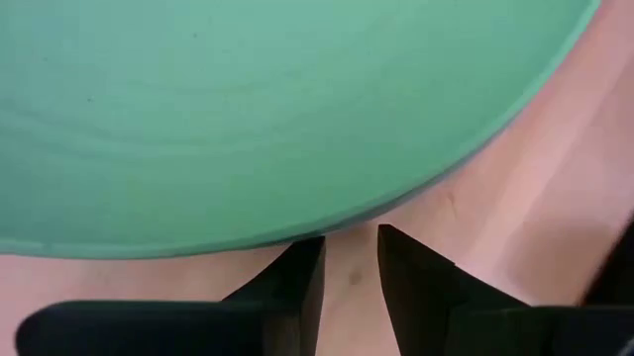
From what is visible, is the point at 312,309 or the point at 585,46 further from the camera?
the point at 585,46

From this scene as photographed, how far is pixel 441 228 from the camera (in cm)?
11.8

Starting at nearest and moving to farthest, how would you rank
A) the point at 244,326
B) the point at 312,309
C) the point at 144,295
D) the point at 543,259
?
the point at 244,326 < the point at 312,309 < the point at 144,295 < the point at 543,259

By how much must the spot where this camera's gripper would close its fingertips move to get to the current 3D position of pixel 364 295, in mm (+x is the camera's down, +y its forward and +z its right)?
(21, 2, 5)

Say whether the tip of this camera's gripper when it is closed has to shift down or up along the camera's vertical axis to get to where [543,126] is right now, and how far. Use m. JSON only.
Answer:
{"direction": "up", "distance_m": 0.041}

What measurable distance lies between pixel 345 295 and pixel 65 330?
3.41 inches

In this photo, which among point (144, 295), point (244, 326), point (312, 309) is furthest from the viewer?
point (144, 295)

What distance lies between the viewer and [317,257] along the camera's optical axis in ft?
0.260

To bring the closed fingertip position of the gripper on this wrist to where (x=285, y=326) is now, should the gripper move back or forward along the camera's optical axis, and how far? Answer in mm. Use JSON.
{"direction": "back", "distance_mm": 64}

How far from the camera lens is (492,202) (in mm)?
121

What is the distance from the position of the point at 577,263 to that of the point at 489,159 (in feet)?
0.193

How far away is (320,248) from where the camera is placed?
0.085m

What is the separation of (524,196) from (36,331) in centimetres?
14.2

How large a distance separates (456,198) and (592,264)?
69 mm

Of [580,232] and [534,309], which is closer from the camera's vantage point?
[534,309]

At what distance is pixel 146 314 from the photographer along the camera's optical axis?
0.035 metres

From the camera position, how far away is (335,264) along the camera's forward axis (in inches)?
4.37

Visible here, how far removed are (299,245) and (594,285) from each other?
0.431ft

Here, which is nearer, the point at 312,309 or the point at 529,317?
the point at 529,317

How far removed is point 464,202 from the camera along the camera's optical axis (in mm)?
119

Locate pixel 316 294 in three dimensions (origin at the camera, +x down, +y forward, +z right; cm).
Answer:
(2.8, 7.9, -0.1)

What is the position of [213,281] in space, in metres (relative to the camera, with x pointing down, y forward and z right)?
(0.033, 0.104, -0.035)

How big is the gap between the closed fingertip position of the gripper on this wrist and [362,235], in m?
0.006

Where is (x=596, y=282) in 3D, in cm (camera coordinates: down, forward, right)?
(4.2, 13.2, 11.5)

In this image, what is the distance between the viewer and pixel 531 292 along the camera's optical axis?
0.412 feet

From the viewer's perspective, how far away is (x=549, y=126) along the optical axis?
0.410 ft
